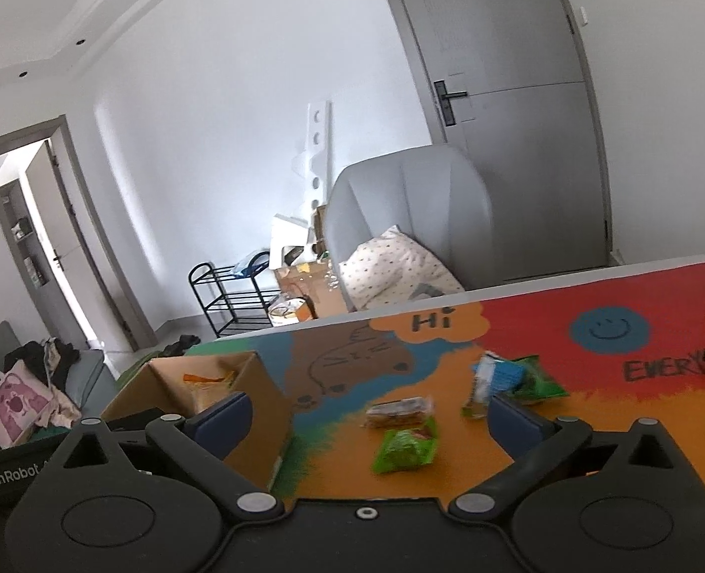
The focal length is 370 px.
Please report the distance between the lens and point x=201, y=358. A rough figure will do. about 33 cm
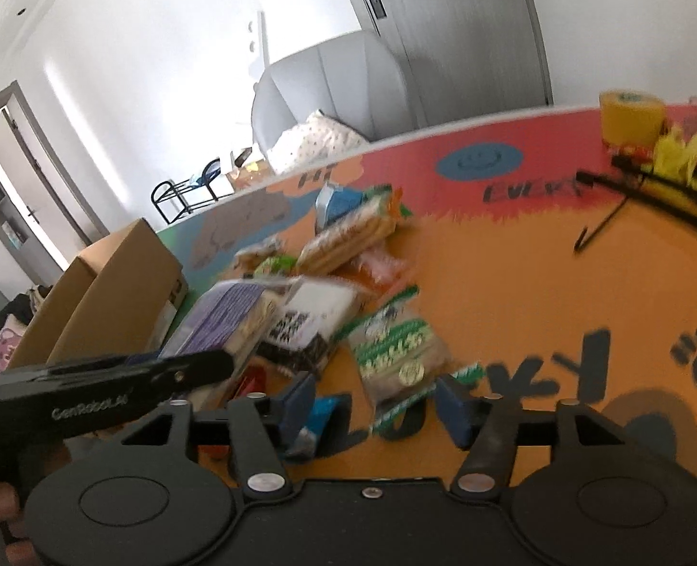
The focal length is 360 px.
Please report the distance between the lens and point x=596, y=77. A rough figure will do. about 92 cm
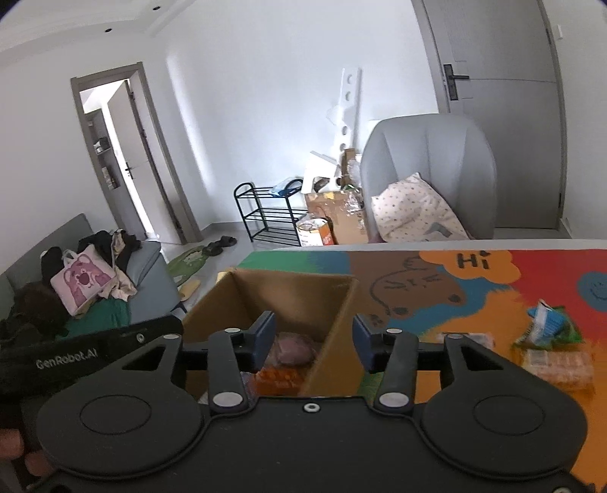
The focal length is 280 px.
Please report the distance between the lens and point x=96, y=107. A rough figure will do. about 260 cm
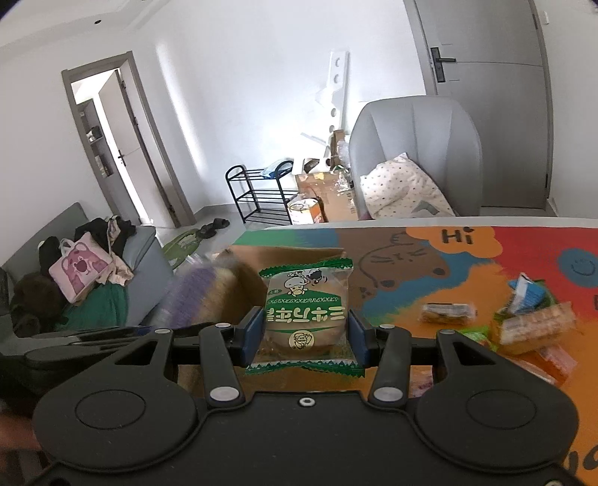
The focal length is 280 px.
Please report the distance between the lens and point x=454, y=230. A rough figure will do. about 41 cm
